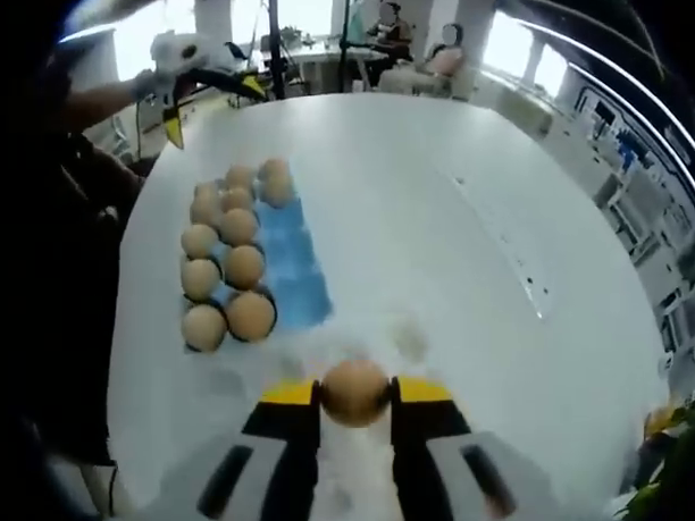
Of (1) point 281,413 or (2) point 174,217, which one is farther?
(2) point 174,217

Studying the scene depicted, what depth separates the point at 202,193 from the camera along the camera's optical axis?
0.796 ft

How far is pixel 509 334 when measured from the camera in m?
0.21

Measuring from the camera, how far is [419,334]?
19.1cm

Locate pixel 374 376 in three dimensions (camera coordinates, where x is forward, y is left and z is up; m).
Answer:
(0.103, -0.012, -0.055)

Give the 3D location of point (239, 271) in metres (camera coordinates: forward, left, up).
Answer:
(0.191, 0.094, -0.009)

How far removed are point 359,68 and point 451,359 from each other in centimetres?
228.9

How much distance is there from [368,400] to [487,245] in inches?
10.73

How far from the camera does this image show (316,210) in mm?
297

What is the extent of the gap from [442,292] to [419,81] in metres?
2.18

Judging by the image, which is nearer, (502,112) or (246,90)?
(246,90)

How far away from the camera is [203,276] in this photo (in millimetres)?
185

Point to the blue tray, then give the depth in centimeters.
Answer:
(294, 263), 22.6 centimeters

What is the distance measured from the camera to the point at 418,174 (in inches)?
14.11

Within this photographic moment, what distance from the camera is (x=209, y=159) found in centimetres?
37.6

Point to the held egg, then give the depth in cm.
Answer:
[354, 393], 9.5 cm

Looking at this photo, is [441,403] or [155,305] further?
[155,305]

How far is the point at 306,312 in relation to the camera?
19.4 centimetres

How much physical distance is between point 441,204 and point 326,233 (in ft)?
0.56
